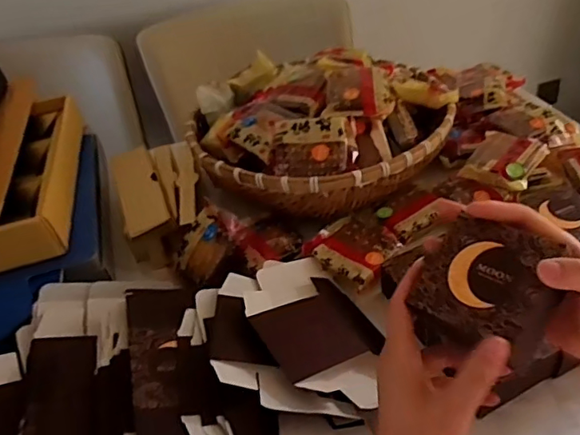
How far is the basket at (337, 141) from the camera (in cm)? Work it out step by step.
Opposite edges: (185, 124), (453, 124)
Actual span ≈ 35.3 cm
Span in the image = 453 − 185 = 268 px
Focal length ≈ 520 px
Distance = focal length × actual span / span in the image = 520 × 35.3 / 268 = 68.5 cm
